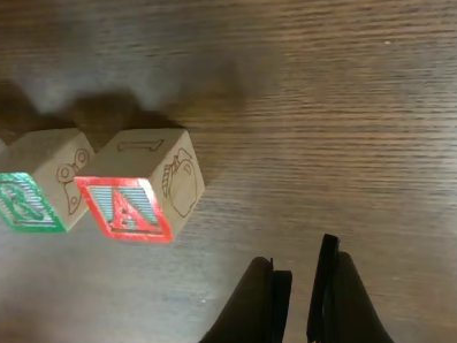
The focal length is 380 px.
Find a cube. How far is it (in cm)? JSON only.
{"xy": [139, 183], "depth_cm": 12.1}
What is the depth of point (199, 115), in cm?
13.8
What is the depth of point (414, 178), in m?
0.13
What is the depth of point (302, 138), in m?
0.13
